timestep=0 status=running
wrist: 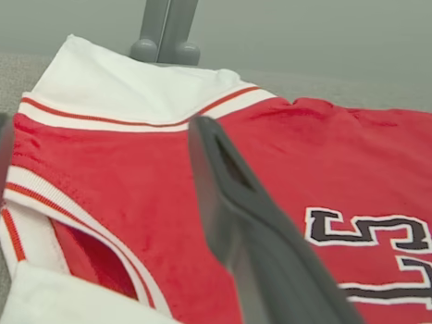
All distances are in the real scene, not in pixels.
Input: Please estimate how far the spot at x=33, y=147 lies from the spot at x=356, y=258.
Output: approx. 156 mm
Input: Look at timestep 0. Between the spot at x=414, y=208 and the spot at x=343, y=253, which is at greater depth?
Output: the spot at x=414, y=208
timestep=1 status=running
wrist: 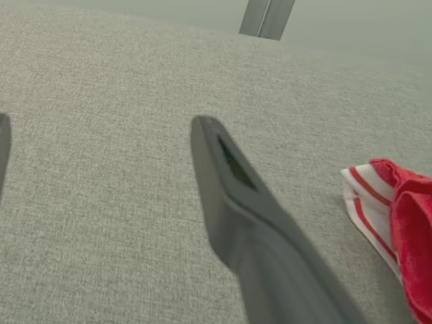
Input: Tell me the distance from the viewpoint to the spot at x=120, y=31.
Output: approx. 418 mm
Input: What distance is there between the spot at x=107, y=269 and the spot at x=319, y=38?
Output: approx. 691 mm
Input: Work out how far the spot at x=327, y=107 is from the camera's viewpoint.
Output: approx. 384 mm
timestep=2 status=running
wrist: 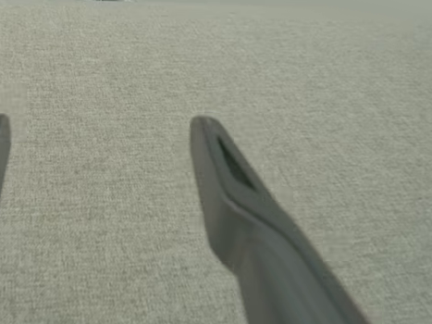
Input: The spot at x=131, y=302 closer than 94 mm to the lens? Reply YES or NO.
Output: NO
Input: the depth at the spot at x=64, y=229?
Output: approx. 179 mm
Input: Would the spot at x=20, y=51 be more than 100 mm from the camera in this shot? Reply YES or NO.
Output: YES
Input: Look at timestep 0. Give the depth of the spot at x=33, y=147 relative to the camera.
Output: approx. 211 mm
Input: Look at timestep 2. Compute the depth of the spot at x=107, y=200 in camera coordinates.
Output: approx. 196 mm
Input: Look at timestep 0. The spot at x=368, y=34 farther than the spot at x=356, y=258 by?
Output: approx. 500 mm
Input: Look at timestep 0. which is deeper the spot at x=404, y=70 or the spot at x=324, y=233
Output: the spot at x=404, y=70
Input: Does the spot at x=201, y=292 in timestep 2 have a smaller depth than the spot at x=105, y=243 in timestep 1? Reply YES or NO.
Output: YES
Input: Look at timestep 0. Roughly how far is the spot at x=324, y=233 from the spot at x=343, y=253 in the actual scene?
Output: approx. 12 mm
